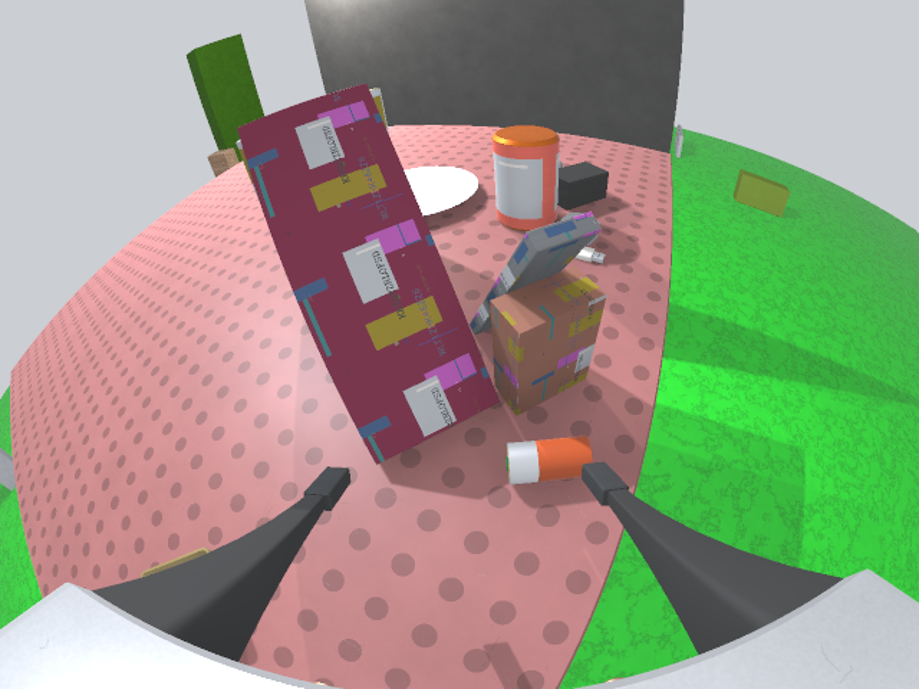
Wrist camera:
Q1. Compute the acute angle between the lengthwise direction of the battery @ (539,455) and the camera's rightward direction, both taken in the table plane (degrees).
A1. Approx. 1 degree

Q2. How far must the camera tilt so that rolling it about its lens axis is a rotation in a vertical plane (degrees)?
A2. Approx. 48 degrees

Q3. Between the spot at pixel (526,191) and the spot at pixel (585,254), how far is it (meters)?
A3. Approx. 0.092m

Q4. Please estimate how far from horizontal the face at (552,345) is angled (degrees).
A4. Approx. 90 degrees

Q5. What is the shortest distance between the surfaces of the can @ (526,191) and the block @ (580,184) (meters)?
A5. Approx. 0.018m

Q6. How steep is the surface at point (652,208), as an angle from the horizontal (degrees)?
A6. Approx. 0 degrees

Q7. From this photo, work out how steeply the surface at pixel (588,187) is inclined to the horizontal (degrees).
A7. Approx. 90 degrees

